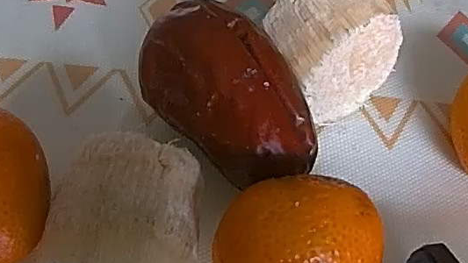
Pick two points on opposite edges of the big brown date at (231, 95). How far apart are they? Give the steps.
True size ≈ 2.6 cm
Endpoints: (189, 138), (277, 50)
Apparent size = √((277 - 189)² + (138 - 50)²) = 124 px
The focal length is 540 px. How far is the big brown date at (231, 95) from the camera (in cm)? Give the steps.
Depth = focal length · true size / apparent size = 540 · 2.6 / 124 = 11.3 cm
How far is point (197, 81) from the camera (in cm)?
10.9
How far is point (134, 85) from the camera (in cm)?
14.0
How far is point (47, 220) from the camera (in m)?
0.093
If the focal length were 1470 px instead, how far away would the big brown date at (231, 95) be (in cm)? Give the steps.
Depth = focal length · true size / apparent size = 1470 · 2.6 / 124 = 30.8 cm
